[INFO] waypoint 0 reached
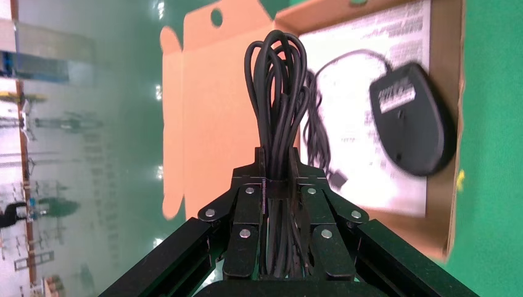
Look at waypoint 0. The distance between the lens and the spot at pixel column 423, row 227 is twenty-five centimetres.
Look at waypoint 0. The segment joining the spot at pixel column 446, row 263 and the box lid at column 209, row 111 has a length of thirty-three centimetres.
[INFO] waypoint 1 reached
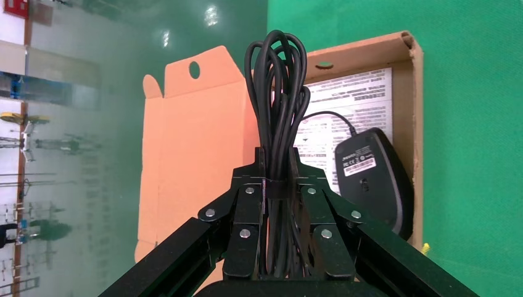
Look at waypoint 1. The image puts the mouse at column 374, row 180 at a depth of twenty-two centimetres.
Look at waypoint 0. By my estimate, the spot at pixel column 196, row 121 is forty-three centimetres from the camera.
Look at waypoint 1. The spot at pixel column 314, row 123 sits twenty-nine centimetres from the camera.
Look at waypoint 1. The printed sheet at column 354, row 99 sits twenty-six centimetres from the camera.
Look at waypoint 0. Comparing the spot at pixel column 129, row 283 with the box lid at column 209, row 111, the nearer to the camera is the spot at pixel column 129, row 283.
